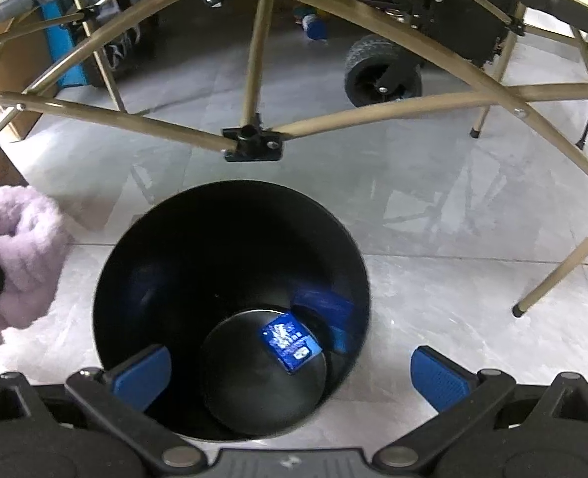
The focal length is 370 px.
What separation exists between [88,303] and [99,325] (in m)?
0.366

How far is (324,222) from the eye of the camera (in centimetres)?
31.4

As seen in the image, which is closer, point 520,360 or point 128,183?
point 520,360

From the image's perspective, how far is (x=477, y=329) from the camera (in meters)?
0.528

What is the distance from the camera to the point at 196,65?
0.920 metres

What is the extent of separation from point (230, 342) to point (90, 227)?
375 mm

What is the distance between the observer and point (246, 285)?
485 millimetres

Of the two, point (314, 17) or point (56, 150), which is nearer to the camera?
point (56, 150)

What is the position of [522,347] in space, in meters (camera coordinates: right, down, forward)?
(0.380, 0.174, 0.507)

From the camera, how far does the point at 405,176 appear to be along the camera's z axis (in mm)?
692

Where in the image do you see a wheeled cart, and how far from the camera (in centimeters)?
[384, 67], 69.7 centimeters

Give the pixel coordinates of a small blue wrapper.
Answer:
[291, 340]

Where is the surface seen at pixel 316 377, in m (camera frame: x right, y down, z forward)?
(0.032, 0.193, 0.489)

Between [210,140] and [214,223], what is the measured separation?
9.5 centimetres

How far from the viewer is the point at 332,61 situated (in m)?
0.913

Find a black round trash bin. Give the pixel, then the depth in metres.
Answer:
[152, 250], 0.330 metres

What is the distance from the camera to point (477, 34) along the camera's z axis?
72.6cm

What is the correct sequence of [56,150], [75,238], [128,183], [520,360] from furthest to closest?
[56,150] > [128,183] > [75,238] > [520,360]

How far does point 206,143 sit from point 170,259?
129 millimetres

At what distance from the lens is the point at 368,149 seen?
0.731 metres
